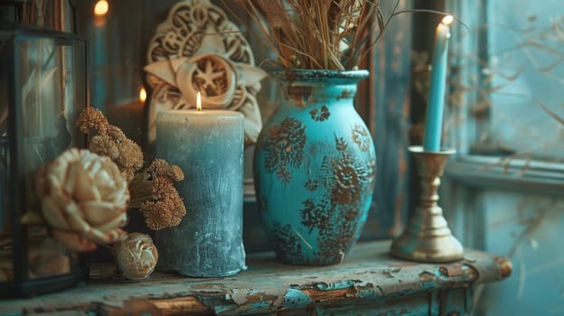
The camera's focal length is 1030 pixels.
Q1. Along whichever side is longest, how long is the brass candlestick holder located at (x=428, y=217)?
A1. 11.1cm.

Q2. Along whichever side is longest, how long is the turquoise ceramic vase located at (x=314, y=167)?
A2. 18.3cm.

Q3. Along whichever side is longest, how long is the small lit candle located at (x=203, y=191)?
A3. 16.8cm.

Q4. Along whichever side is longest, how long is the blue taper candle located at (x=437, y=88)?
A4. 13.7cm.

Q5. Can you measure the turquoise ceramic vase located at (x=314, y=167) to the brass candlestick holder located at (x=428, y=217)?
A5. 15.1cm.

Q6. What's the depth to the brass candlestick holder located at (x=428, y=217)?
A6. 104.7cm.

